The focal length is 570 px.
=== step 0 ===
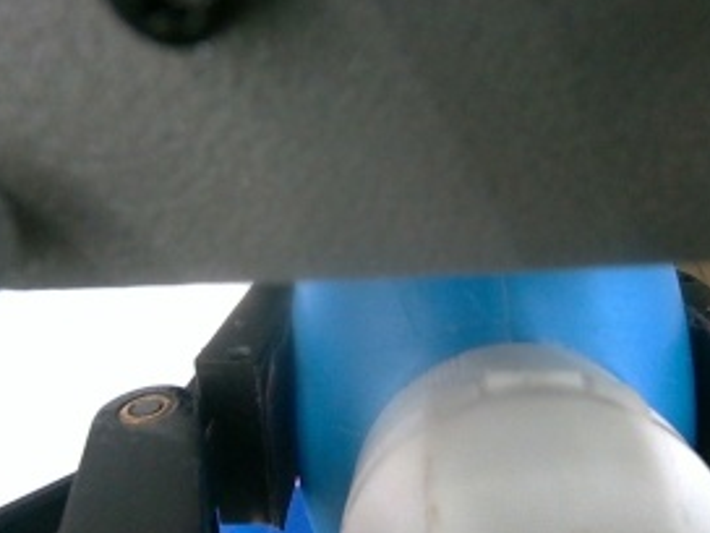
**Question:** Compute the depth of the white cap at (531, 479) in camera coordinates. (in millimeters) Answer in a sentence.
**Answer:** The white cap at (531, 479) has a depth from the camera of 52 millimetres.

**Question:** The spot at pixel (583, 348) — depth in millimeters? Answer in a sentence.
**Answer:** Looking through the camera, the spot at pixel (583, 348) is about 69 millimetres away.

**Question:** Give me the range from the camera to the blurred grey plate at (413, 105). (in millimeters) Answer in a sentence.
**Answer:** The depth of the blurred grey plate at (413, 105) is 40 millimetres.

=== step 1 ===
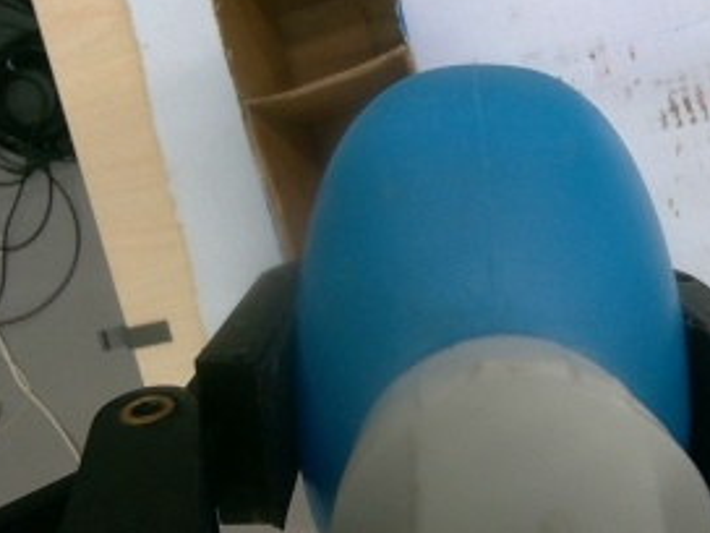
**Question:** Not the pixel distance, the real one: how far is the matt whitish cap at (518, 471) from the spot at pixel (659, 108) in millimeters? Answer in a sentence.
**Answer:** The spot at pixel (659, 108) lies at a distance from the matt whitish cap at (518, 471) of about 469 millimetres.

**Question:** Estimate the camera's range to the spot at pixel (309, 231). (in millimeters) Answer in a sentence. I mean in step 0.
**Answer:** The z-distance from the camera to the spot at pixel (309, 231) is 46 millimetres.

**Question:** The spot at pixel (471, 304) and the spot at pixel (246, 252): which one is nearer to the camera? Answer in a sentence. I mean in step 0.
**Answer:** In the depth comparison of the spot at pixel (471, 304) and the spot at pixel (246, 252), the closer one is the spot at pixel (246, 252).

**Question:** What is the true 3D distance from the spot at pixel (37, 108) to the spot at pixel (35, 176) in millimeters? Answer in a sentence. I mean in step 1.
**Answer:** The real-world distance between the spot at pixel (37, 108) and the spot at pixel (35, 176) is approximately 148 millimetres.

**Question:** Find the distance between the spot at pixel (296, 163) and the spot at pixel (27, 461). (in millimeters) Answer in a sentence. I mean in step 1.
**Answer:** Between the spot at pixel (296, 163) and the spot at pixel (27, 461), the distance is 1319 millimetres.

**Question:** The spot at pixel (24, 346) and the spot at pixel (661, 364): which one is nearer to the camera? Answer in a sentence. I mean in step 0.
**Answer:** Between the spot at pixel (661, 364) and the spot at pixel (24, 346), the nearer to the camera turns out to be the spot at pixel (661, 364).

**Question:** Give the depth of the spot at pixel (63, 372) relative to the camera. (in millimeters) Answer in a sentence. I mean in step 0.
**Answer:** The spot at pixel (63, 372) is at a depth of 378 millimetres.

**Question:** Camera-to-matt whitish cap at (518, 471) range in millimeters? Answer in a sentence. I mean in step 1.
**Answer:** Looking through the camera, the matt whitish cap at (518, 471) is about 52 millimetres away.

